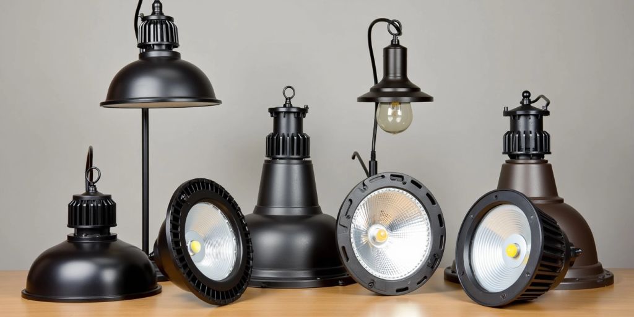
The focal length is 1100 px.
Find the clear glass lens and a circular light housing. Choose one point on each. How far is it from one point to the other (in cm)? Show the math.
Clear glass lens: pixel (390, 234), depth: about 182.2 cm
Circular light housing: pixel (205, 243), depth: about 174.6 cm
Gap across the image: about 29.9 cm
Depth gap = 182.2 - 174.6 = 7.6 cm
Distance = sqrt(gap across the image^2 + depth gap^2) = sqrt(29.9^2 + 7.6^2) = 30.9 cm
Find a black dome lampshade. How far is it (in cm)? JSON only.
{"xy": [291, 212], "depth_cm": 189.8}
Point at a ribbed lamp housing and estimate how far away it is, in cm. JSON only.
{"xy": [548, 259], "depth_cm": 164.8}
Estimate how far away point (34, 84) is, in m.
2.183
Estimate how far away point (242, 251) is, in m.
1.777
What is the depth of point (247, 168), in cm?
220.8
